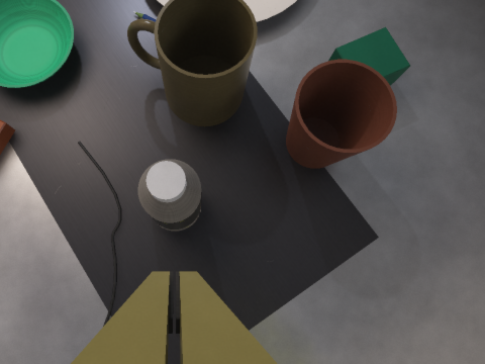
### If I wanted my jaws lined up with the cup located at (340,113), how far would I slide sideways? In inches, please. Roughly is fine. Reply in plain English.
With respect to the gripper tips, the lateral displacement of the cup located at (340,113) is 7 in right.

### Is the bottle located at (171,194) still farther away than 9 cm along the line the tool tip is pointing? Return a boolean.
true

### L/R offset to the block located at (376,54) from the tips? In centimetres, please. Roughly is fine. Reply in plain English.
The lateral shift required before the jaws line up with the block located at (376,54) is 20 cm right.

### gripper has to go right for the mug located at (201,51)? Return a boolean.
true

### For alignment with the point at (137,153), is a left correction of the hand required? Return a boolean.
true

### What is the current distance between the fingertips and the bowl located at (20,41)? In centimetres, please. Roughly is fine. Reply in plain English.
The gap from the gripper tips to the bowl located at (20,41) is around 42 cm.

